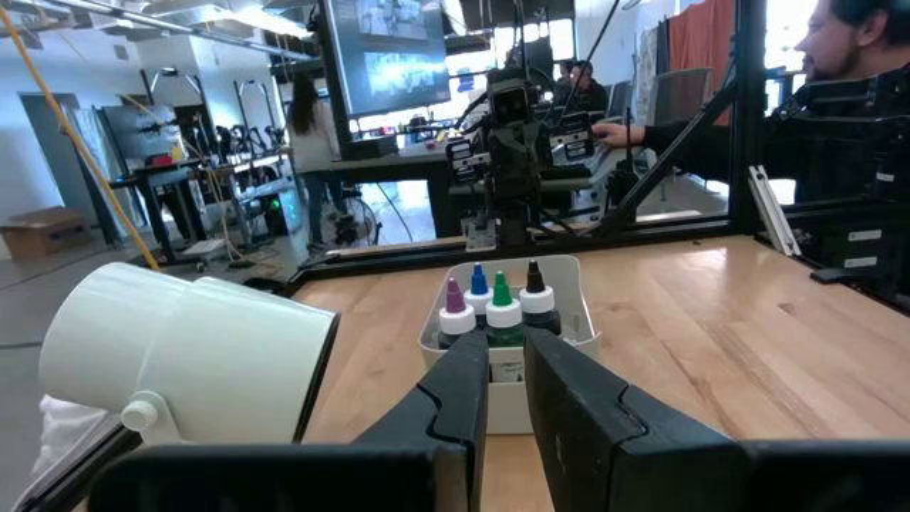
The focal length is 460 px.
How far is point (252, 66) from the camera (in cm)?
466.4
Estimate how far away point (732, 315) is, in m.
0.50
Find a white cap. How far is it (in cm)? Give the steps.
Location: (457, 322)
Edges: (439, 322), (474, 318)
Size in the image = sqrt((474 - 439)^2 + (322 - 318)^2) = 35 px
True size ≈ 2.7 cm
Depth = focal length * true size / size in the image = 460 * 2.7 / 35 = 35.5 cm
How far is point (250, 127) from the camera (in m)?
4.48
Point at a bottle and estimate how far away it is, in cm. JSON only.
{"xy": [538, 300], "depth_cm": 36.7}
